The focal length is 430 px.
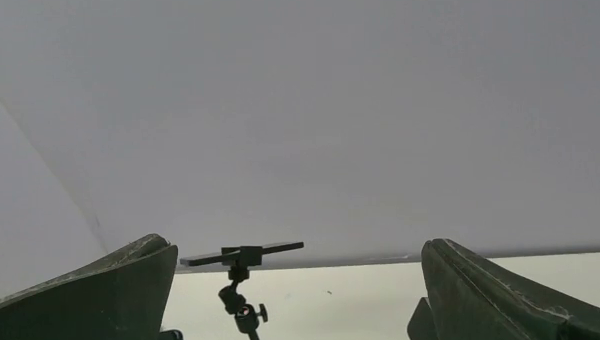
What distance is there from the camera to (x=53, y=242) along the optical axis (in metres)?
0.94

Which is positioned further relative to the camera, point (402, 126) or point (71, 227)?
point (71, 227)

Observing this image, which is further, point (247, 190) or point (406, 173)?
point (247, 190)

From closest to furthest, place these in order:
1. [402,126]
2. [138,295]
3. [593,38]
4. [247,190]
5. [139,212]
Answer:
1. [138,295]
2. [593,38]
3. [402,126]
4. [247,190]
5. [139,212]

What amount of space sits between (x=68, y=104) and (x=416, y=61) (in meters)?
0.66

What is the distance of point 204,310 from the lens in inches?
34.55

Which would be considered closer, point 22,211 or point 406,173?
point 406,173

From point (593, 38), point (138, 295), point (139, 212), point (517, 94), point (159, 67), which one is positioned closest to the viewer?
point (138, 295)

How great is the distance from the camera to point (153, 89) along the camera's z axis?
0.78 meters

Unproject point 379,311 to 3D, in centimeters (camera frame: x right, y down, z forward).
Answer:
(13.8, 24.7, 73.8)

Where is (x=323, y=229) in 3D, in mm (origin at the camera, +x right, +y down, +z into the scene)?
(47, 119, 854)

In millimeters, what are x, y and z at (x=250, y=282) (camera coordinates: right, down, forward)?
(-105, 240, 909)

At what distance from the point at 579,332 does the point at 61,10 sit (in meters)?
0.86

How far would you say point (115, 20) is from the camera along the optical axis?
723mm

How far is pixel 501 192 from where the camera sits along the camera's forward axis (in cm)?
70.9

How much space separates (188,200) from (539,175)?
2.164 ft

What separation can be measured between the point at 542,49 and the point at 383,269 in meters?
0.46

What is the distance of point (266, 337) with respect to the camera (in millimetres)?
763

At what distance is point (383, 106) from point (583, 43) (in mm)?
277

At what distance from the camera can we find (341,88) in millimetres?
688

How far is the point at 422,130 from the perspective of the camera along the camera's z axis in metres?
0.69

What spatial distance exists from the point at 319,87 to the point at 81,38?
0.43 metres

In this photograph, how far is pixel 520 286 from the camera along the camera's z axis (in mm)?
95
